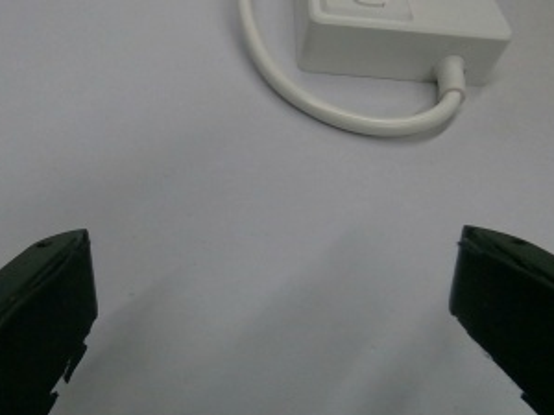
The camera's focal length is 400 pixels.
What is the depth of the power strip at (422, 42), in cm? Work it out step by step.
Physical span ≈ 8.7 cm
Endpoints: (298, 42), (508, 42)
Apparent span = 508 − 298 = 210 px
Distance = focal length × physical span ÷ apparent span = 400 × 8.7 ÷ 210 = 16.6 cm
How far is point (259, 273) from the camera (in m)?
0.13
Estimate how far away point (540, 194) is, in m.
0.15
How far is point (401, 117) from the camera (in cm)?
17.0
